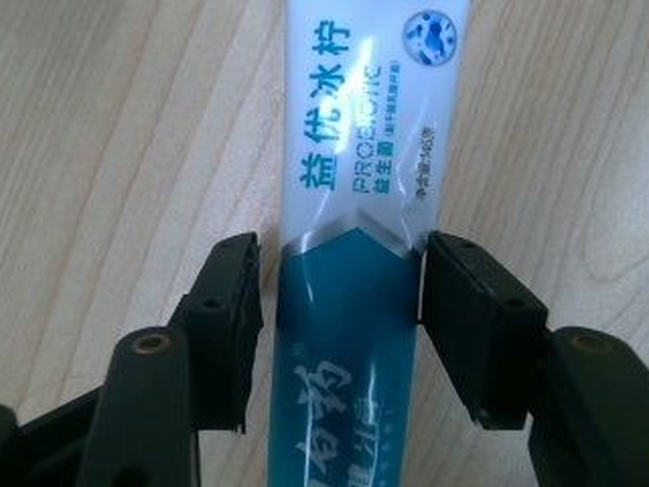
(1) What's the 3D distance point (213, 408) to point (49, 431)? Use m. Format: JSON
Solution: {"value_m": 0.024}
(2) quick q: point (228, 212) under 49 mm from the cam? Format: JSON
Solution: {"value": false}
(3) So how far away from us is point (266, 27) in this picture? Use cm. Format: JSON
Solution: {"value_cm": 11.2}
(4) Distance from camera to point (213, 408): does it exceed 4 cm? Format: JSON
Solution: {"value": true}
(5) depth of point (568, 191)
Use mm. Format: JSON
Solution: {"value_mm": 114}
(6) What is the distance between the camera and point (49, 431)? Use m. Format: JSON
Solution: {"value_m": 0.059}
